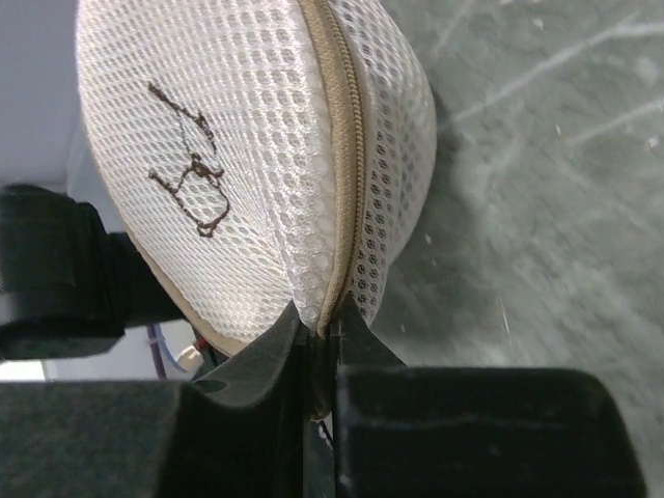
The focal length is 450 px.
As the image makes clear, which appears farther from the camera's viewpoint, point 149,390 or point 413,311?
point 413,311

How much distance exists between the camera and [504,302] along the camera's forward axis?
17.6cm

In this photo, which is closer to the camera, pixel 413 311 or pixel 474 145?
pixel 474 145

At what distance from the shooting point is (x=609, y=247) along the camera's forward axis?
0.148 metres

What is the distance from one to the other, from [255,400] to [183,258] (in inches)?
5.13

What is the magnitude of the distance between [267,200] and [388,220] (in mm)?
37

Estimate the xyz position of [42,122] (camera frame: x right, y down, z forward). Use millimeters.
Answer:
(-321, -139, 502)

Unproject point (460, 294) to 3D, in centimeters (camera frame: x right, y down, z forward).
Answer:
(5.4, 1.9, 18.9)

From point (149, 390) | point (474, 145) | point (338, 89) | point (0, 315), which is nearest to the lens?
point (149, 390)

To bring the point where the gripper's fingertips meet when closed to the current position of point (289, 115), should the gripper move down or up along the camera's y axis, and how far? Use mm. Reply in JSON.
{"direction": "up", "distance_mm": 52}

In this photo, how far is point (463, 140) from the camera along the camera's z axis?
185mm

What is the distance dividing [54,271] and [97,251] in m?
0.032

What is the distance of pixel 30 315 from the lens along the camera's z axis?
21.1cm

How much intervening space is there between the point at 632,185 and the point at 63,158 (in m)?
0.602

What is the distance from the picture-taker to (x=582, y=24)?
150mm

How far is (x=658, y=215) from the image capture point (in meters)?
0.138

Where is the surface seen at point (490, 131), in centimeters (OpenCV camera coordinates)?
(6.3, -4.7, 17.6)

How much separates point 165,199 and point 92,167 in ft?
1.274

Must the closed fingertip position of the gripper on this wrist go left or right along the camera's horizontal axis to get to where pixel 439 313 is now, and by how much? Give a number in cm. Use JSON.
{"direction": "right", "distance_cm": 4.9}

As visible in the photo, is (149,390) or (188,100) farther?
(188,100)

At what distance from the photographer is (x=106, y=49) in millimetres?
157

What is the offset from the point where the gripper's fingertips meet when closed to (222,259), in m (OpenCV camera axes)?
(-0.039, -0.014, 0.020)

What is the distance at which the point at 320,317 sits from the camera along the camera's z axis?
0.387 ft

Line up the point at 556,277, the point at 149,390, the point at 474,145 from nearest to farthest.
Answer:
1. the point at 149,390
2. the point at 556,277
3. the point at 474,145

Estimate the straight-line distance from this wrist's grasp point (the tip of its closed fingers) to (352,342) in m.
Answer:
0.052

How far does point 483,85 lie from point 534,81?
0.020 metres

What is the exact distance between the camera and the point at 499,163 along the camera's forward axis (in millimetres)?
174
